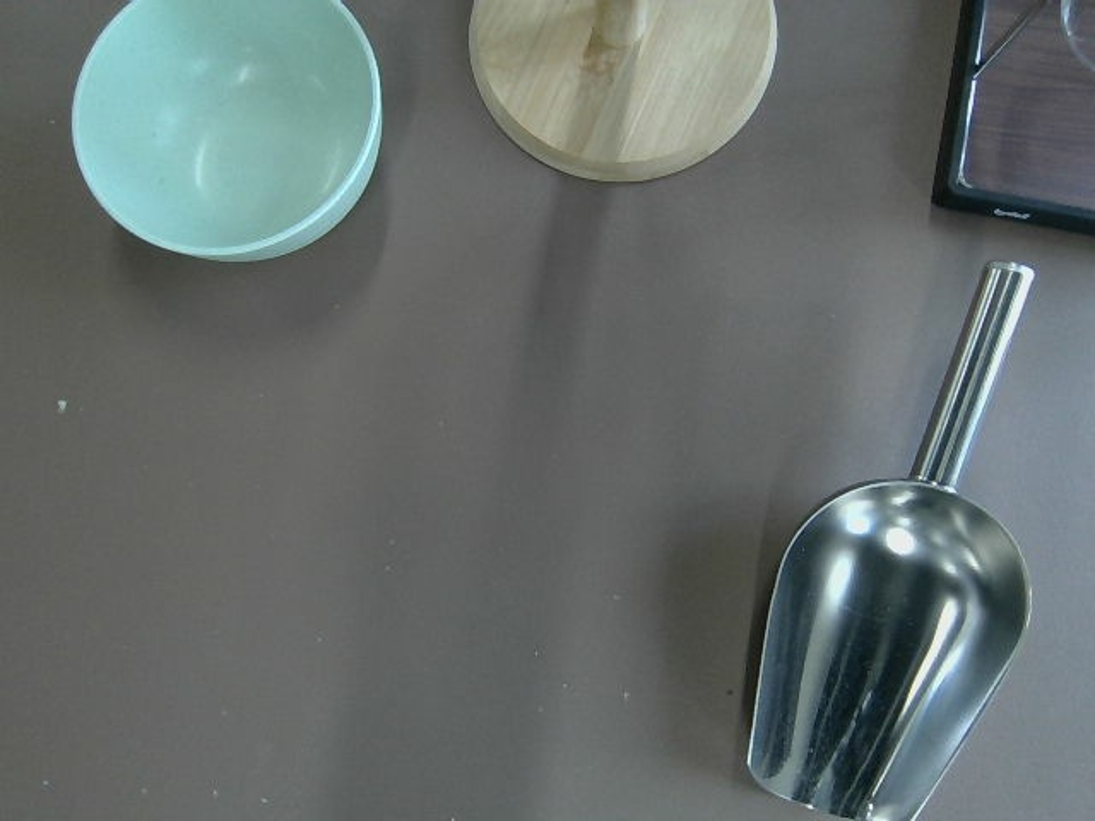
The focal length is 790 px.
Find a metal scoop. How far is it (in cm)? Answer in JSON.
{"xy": [899, 614], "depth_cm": 32.9}
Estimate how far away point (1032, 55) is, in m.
0.38
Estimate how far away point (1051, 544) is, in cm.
35.1
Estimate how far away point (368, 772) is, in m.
0.35
